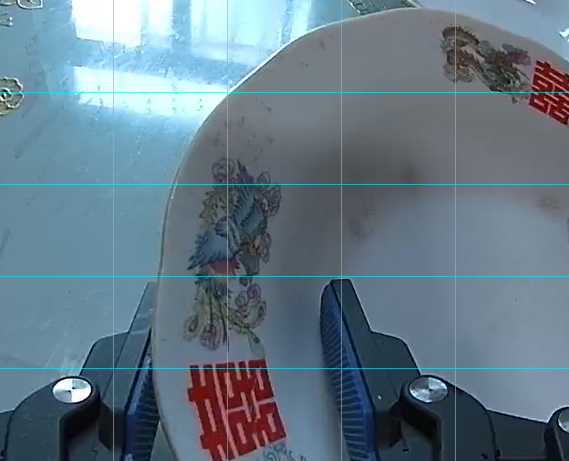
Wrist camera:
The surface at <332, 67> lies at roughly 14.8 cm from the camera.
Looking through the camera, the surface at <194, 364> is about 9.6 cm away.
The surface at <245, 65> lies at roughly 23.8 cm from the camera.
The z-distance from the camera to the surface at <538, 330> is 15.9 cm.
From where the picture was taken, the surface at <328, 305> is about 12.1 cm away.
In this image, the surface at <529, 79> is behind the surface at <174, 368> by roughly 7.6 cm.
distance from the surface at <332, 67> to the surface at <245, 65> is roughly 10.2 cm
